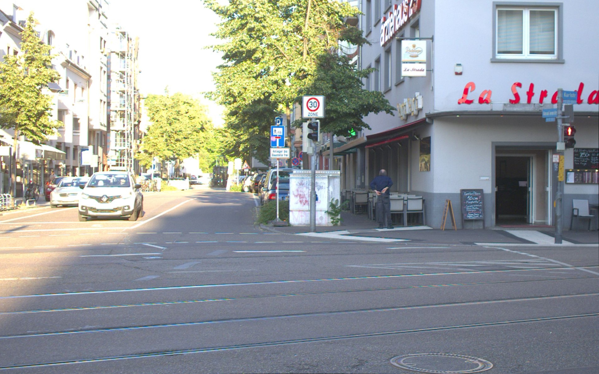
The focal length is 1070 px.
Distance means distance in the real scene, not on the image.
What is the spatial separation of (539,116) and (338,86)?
6927 mm

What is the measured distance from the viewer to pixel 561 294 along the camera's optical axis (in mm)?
13405

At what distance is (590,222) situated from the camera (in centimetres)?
3010

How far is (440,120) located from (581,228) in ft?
16.4

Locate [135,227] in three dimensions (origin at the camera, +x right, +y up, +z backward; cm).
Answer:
(-443, -121, -2919)

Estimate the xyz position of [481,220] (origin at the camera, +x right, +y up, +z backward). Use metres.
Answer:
(5.16, -1.05, -29.97)

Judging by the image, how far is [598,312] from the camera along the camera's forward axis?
11.6 meters

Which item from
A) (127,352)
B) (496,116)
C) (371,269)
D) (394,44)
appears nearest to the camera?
(127,352)

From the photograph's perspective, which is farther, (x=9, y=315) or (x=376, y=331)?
(x=9, y=315)

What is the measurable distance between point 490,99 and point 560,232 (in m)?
4.16

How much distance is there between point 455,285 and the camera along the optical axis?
47.3 ft

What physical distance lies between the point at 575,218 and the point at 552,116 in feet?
11.6

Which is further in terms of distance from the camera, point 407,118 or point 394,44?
point 394,44

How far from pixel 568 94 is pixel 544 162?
4120 millimetres

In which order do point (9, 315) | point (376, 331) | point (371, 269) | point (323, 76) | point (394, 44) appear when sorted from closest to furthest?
point (376, 331)
point (9, 315)
point (371, 269)
point (323, 76)
point (394, 44)

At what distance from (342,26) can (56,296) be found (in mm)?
23578

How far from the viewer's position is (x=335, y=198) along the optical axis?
31.5 metres

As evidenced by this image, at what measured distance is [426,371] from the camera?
26.2ft

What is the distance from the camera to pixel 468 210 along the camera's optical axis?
98.7 ft

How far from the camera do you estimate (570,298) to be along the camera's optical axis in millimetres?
13039

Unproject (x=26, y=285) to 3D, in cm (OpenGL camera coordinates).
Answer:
(-352, -132, -1390)

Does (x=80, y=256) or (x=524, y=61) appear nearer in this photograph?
(x=80, y=256)

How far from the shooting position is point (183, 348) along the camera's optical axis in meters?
9.05
